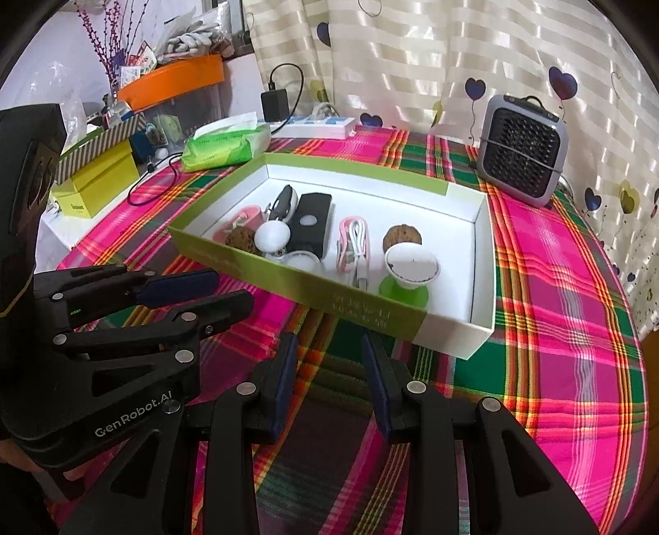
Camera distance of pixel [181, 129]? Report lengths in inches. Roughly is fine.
17

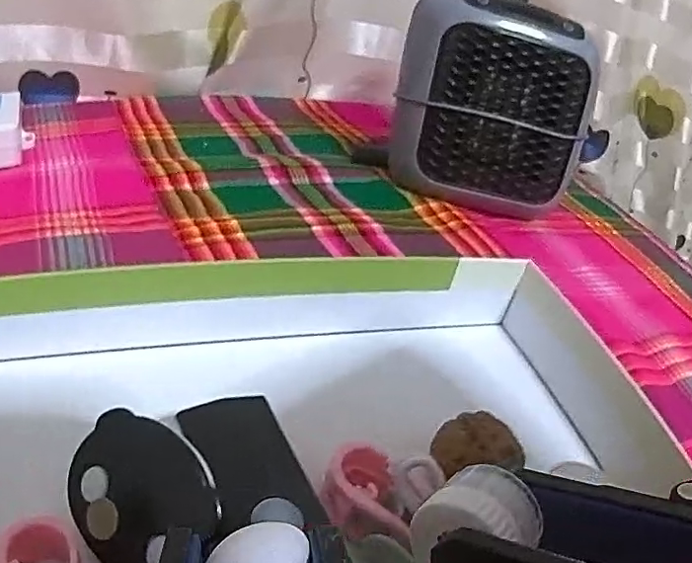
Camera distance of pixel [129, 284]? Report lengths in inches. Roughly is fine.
7

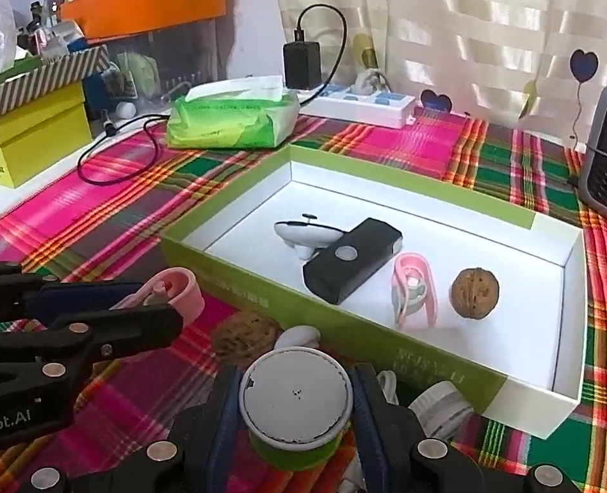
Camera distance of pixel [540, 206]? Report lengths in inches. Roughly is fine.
12

